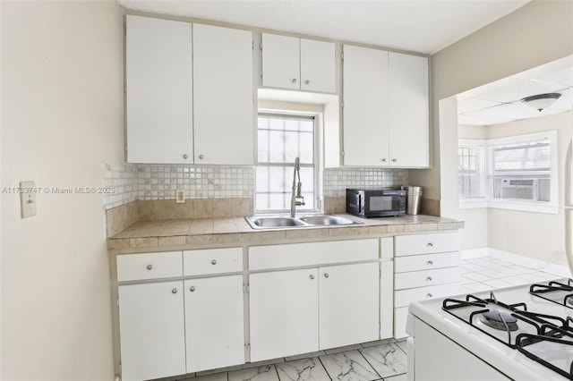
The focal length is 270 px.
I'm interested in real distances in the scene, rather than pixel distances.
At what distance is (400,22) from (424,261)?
1821 millimetres

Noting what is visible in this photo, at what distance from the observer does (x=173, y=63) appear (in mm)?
1880

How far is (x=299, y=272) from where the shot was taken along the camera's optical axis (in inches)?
71.2

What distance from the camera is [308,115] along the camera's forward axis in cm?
269

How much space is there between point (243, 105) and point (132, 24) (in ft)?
2.94

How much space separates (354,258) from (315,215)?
2.22ft

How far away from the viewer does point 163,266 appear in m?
1.60

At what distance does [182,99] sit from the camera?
1904mm

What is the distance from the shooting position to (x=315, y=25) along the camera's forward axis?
6.63 ft

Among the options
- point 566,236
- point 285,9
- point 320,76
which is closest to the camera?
point 566,236

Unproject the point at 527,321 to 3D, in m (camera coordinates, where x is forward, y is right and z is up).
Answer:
(0.73, 0.66, -0.36)

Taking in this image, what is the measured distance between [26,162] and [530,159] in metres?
5.46

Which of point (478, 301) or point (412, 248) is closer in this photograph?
point (478, 301)

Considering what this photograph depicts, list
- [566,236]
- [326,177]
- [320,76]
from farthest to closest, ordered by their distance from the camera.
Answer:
[326,177], [320,76], [566,236]

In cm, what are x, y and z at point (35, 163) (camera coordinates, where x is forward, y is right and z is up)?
(92, -87, 9)

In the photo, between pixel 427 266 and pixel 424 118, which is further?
pixel 424 118

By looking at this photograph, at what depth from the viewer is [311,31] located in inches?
82.8

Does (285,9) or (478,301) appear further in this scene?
(285,9)

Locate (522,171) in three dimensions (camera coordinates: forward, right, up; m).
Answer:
(4.07, 3.60, 0.29)

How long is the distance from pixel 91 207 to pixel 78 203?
0.15 m

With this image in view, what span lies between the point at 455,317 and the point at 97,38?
2.02 metres

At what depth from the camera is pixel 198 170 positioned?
228 cm

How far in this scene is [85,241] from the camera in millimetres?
1268
